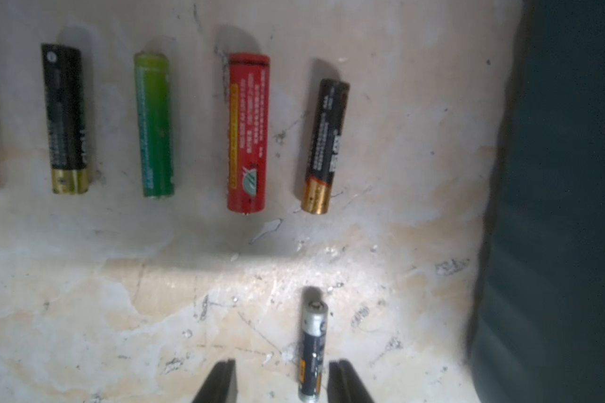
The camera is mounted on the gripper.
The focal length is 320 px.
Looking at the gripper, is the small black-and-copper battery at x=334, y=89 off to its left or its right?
right
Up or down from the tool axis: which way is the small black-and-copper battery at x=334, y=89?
up
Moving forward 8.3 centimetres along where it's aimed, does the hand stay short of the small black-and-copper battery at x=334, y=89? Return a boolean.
false
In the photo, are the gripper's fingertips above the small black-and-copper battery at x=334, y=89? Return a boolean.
false
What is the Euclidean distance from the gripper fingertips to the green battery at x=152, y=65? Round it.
~10 centimetres
